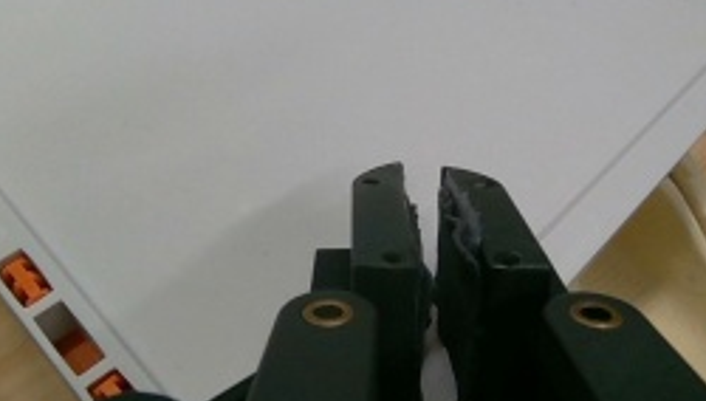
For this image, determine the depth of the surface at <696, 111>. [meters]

0.140

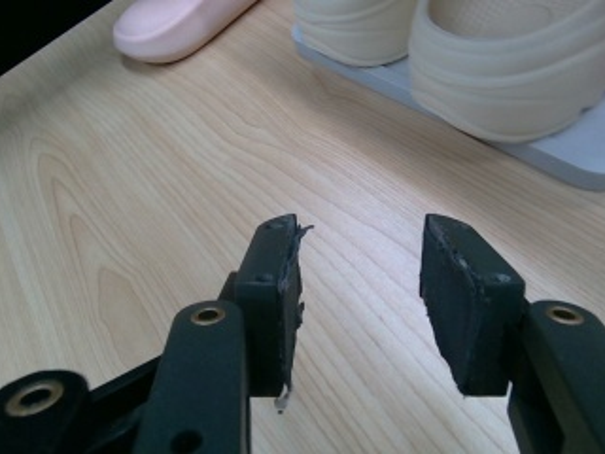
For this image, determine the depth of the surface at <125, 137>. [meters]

0.313

